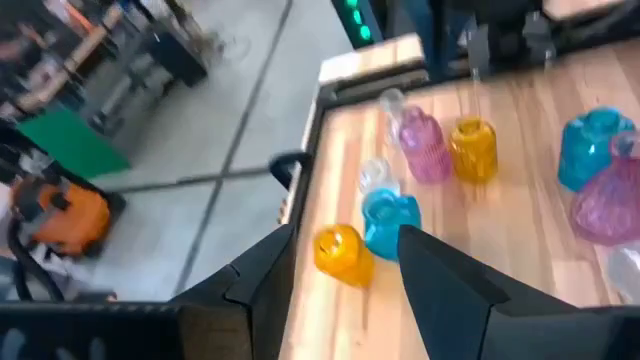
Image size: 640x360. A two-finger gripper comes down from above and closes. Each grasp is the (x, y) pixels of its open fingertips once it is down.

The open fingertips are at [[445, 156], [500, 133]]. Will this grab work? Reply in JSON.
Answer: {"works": true}

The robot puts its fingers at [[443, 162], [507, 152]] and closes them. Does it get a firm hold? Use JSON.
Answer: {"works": false, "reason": "slips"}

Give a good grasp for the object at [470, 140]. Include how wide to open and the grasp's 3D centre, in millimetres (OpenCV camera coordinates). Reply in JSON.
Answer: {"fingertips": [[441, 151], [504, 139]], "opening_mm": 80, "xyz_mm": [208, -52, 447]}

